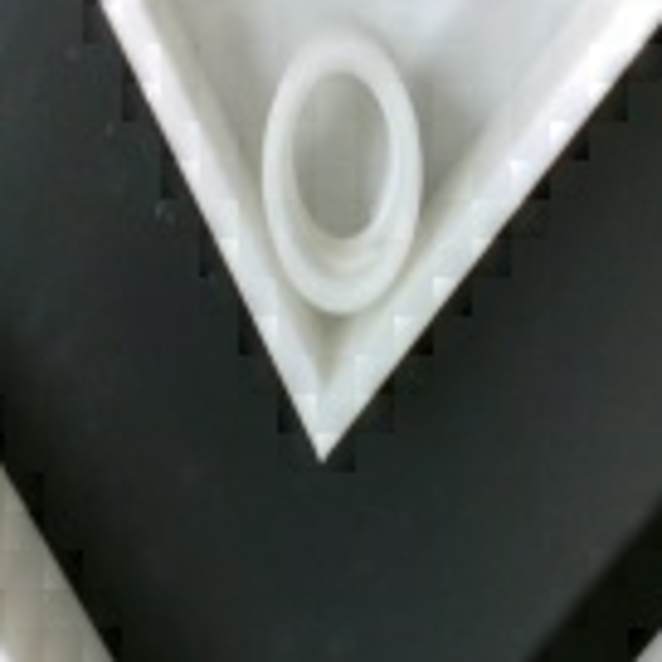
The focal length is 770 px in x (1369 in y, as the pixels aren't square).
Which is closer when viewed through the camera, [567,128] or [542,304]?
[567,128]

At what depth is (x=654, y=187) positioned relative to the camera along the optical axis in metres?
0.185

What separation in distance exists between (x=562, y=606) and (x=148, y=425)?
11.1 centimetres

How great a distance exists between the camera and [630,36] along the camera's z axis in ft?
0.486

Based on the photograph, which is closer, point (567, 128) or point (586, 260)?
point (567, 128)

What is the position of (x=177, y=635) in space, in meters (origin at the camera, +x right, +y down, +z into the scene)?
(-0.040, 0.045, 0.204)

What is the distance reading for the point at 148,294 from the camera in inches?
7.45

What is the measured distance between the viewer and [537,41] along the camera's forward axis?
0.577 feet

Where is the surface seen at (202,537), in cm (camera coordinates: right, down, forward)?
(-3.3, 3.0, 20.0)

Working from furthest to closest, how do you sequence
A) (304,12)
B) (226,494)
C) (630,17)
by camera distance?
(226,494), (304,12), (630,17)

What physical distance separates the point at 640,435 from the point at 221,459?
10.7cm

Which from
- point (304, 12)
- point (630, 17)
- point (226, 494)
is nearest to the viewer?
point (630, 17)

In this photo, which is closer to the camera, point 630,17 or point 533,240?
point 630,17

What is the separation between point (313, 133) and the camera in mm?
177

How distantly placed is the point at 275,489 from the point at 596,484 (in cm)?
8.3

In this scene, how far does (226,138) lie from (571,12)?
0.262 feet

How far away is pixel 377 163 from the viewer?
17.8 cm

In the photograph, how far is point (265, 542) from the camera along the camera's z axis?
7.87 inches

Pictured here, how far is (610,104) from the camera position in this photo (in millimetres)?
181

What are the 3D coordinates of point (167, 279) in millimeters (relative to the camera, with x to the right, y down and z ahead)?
(-40, -7, 189)

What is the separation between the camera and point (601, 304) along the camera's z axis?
0.190 meters

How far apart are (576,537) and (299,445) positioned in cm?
7.4

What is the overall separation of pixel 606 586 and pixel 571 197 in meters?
0.061
